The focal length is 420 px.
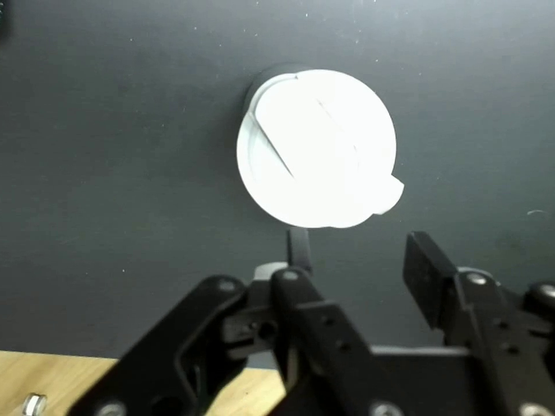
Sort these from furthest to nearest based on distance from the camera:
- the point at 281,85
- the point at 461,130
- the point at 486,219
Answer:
the point at 486,219 > the point at 461,130 > the point at 281,85

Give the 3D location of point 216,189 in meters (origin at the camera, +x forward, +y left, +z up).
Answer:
(0.488, 0.070, 0.021)

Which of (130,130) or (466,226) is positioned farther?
(466,226)

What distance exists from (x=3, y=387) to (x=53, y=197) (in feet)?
4.644

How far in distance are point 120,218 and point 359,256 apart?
0.289m

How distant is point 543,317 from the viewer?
11.5 cm

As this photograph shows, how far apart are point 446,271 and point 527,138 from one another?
433 millimetres

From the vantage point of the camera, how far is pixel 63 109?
1.478 feet

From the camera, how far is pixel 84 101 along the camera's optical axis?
17.66 inches

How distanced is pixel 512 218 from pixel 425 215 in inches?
4.29

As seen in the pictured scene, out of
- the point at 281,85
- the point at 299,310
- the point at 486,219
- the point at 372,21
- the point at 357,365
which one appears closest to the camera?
the point at 357,365

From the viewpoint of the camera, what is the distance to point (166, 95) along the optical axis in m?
0.450

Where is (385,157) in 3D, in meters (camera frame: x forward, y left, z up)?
(0.240, -0.061, 0.029)

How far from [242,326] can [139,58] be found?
39.4 centimetres

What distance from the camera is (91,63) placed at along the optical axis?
0.437 metres

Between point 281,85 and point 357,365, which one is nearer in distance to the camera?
point 357,365

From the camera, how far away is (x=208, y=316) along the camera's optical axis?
10.4 cm

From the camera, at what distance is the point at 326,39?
439 millimetres

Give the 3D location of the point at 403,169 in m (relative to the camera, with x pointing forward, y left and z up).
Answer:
(0.491, -0.146, 0.045)

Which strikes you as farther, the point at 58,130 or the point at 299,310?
the point at 58,130

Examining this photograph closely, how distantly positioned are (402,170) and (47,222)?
0.414 m

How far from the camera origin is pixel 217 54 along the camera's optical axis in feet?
1.441

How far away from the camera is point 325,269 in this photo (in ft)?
1.733
